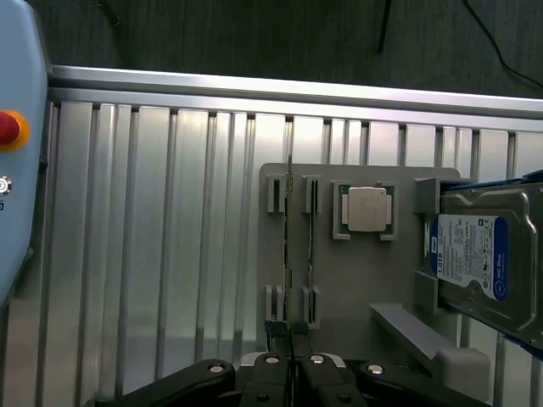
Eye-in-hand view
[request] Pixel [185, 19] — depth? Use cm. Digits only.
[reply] 118.3
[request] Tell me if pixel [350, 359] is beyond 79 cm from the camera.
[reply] no
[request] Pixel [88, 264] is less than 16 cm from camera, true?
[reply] no
